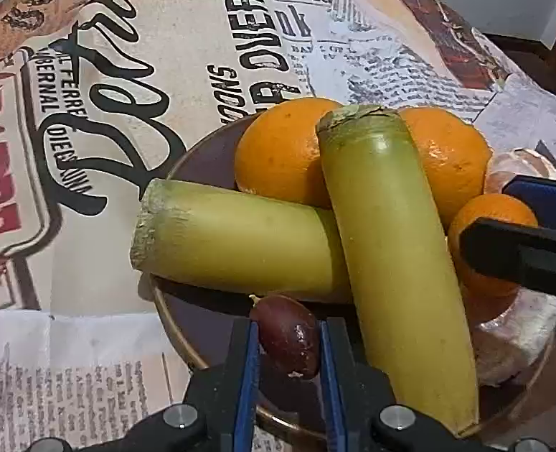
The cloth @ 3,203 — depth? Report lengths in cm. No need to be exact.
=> Around 19 centimetres.
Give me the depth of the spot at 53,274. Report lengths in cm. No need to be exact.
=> Roughly 16 centimetres from the viewpoint.
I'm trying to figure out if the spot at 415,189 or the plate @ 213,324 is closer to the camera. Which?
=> The spot at 415,189 is nearer the lens.
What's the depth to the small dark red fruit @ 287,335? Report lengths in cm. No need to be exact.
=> That's 11 centimetres.
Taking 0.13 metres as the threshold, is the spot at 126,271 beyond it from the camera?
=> yes
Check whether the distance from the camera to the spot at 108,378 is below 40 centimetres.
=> yes
